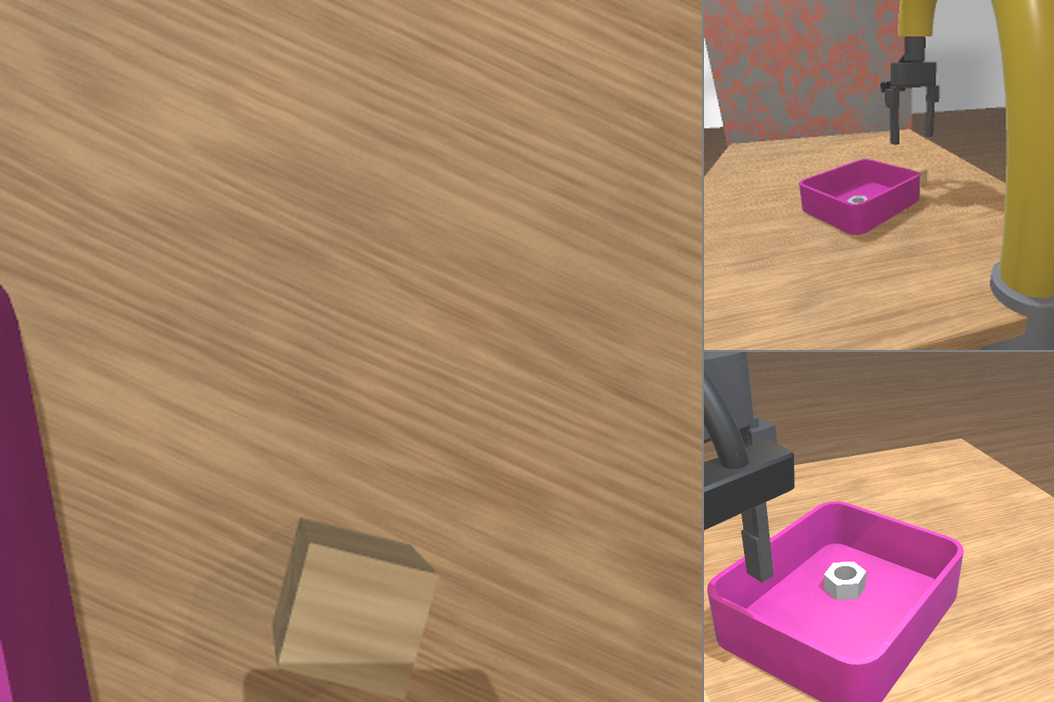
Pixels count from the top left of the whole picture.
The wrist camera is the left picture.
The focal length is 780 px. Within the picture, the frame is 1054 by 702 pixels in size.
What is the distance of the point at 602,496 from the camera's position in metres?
0.22

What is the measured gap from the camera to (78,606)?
202 millimetres

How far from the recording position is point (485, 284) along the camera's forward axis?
220 millimetres

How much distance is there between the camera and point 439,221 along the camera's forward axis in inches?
8.61

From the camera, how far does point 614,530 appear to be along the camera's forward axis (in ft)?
0.73

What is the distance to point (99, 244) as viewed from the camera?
20.6 centimetres

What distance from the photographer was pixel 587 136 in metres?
0.23

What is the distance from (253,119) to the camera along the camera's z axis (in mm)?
212

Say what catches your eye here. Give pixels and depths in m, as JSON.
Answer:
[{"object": "block", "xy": [351, 608], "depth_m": 0.181}]
